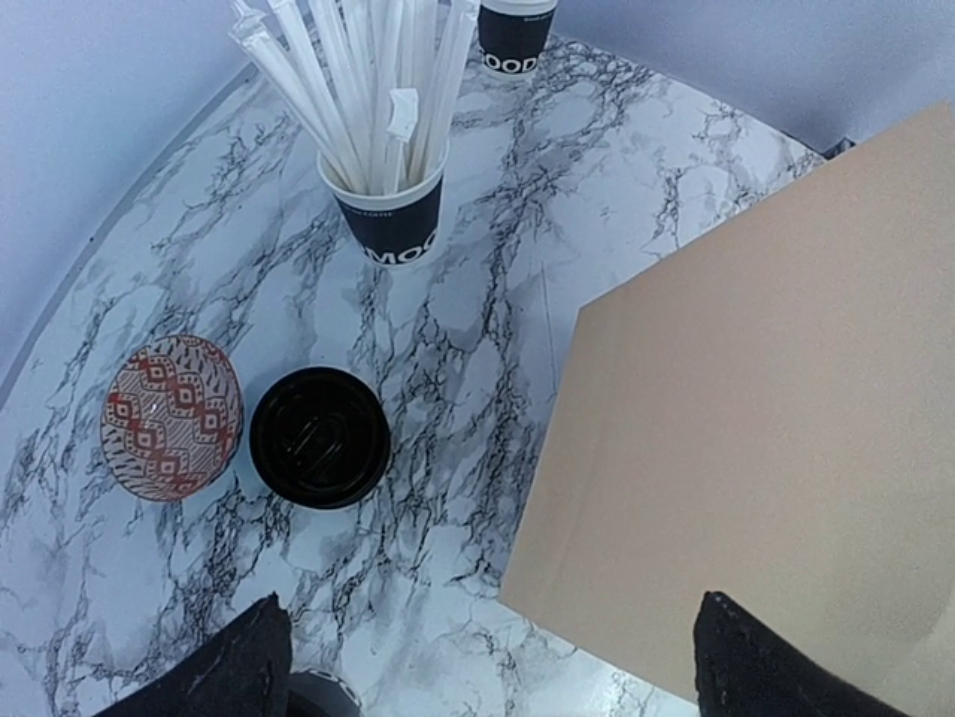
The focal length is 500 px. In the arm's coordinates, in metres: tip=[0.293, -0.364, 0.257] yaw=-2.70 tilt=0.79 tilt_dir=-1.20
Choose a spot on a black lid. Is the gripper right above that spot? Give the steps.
Black lid: at (320, 436)
Where the gripper would land: (466, 576)
Gap right in the picture ≈ -0.097 m
Gap up in the picture ≈ 0.088 m
Picture right, in the arm's axes = (cos(yaw), sin(yaw)) = (cos(-2.70), sin(-2.70)) = (-0.904, -0.427)
Picture up, in the arm's axes = (-sin(yaw), cos(yaw)) = (0.427, -0.904)
Move = gap right × picture right + gap up × picture up = -0.097 × (-0.904, -0.427) + 0.088 × (0.427, -0.904) = (0.125, -0.038) m
New position = tip + move = (0.293, -0.364) + (0.125, -0.038) = (0.418, -0.402) m
Length of the move = √(0.125² + (-0.038)²) = 0.131 m
Lined up (within 0.02 m)? 0.131 ≥ 0.02, so no
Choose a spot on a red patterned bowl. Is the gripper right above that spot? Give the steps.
Red patterned bowl: at (170, 424)
Where the gripper would land: (466, 576)
Gap right in the picture ≈ -0.228 m
Gap up in the picture ≈ 0.097 m
Picture right, in the arm's axes = (cos(yaw), sin(yaw)) = (cos(-2.70), sin(-2.70)) = (-0.904, -0.427)
Picture up, in the arm's axes = (-sin(yaw), cos(yaw)) = (0.427, -0.904)
Move = gap right × picture right + gap up × picture up = -0.228 × (-0.904, -0.427) + 0.097 × (0.427, -0.904) = (0.248, 0.010) m
New position = tip + move = (0.293, -0.364) + (0.248, 0.010) = (0.541, -0.354) m
Length of the move = √(0.248² + 0.010²) = 0.248 m
Lined up (within 0.02 m)? 0.248 ≥ 0.02, so no
